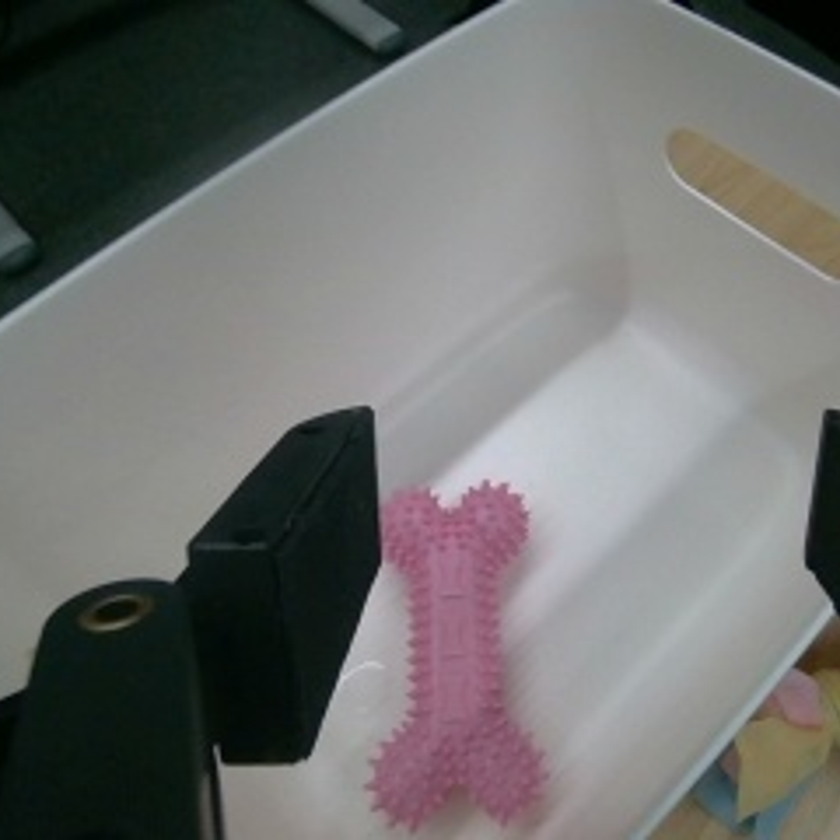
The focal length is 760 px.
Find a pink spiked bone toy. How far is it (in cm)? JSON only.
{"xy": [456, 743], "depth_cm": 24.4}
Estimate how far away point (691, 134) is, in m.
0.414
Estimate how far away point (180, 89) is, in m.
1.401
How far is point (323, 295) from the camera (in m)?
0.258
